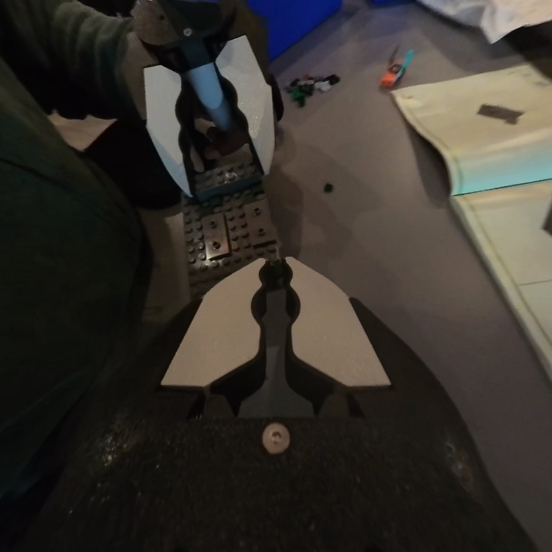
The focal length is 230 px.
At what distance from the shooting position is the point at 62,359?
0.550ft

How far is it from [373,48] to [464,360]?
1.502ft

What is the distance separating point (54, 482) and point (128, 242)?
0.615 ft

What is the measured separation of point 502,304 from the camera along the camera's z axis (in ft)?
0.62

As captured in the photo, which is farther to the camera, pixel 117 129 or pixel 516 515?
pixel 117 129

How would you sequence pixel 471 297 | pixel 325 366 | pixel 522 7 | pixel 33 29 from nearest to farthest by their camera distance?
pixel 325 366
pixel 471 297
pixel 33 29
pixel 522 7

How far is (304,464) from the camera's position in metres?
0.04

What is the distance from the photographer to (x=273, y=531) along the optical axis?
3.8cm

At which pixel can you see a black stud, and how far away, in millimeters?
[328, 187], 256 millimeters

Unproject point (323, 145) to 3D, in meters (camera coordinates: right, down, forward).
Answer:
(0.059, -0.162, 0.288)

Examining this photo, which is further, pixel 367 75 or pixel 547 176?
pixel 367 75

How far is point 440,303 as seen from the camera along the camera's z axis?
19.5 cm

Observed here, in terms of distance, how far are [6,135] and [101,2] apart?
3.682 ft

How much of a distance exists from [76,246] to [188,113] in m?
0.14

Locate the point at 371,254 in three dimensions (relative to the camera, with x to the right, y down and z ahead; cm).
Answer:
(9.1, -2.0, 22.1)

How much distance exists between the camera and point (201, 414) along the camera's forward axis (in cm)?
6.1

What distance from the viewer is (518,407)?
0.16 meters

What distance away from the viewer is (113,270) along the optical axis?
206mm
